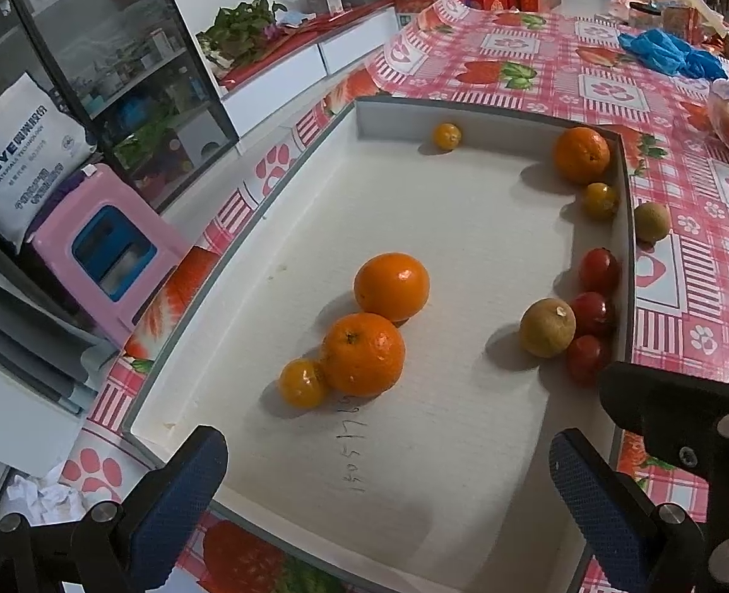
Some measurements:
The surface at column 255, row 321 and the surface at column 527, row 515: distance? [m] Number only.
0.178
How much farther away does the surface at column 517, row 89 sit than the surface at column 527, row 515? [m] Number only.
0.199
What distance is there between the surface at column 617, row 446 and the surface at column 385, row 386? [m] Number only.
0.102
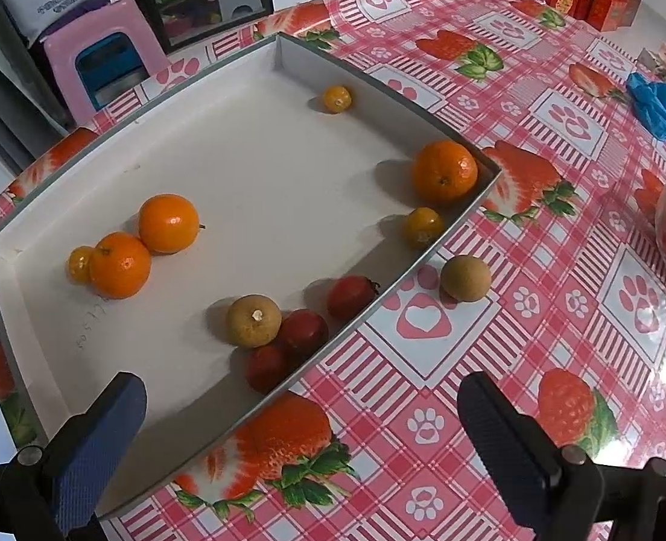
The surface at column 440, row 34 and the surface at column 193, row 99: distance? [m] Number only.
0.271
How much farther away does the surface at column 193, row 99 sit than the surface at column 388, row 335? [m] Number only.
0.057
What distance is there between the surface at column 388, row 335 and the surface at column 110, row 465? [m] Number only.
0.150
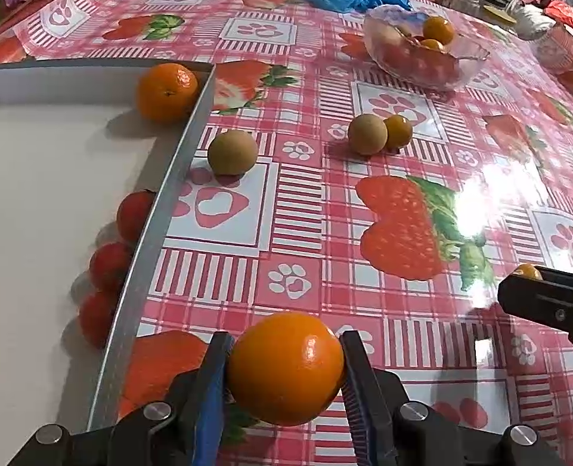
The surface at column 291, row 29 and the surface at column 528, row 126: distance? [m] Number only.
0.275
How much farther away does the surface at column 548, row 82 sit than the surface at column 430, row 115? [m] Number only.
0.149
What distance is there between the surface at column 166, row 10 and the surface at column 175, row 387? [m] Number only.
0.449
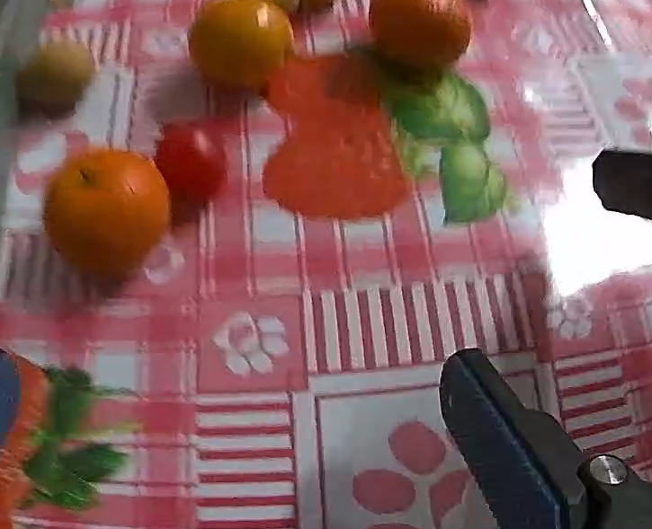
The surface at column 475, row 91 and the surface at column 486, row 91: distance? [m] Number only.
0.005
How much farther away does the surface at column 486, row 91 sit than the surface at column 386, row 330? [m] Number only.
0.044
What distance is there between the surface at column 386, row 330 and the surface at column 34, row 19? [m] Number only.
0.186
